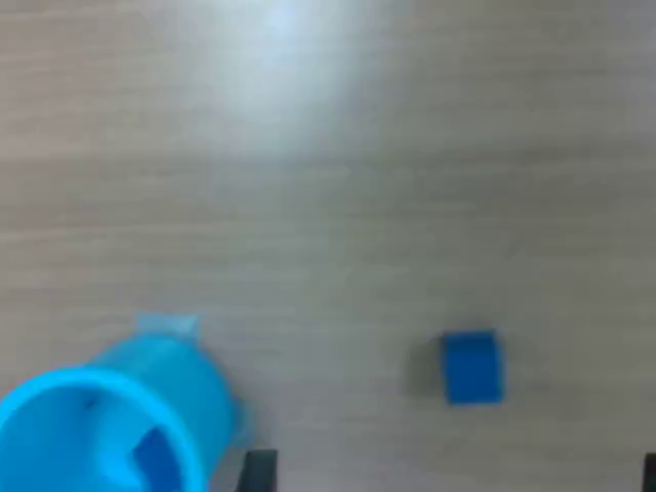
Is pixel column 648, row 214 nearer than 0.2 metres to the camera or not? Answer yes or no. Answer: no
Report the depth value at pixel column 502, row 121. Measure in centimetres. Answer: Roughly 29.0 centimetres.
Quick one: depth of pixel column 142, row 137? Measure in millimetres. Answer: I'd estimate 312 millimetres.
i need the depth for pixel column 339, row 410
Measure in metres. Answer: Around 0.324 metres.
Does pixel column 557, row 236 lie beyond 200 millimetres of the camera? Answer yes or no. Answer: yes
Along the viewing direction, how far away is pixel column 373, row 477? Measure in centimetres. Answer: 32.8 centimetres.
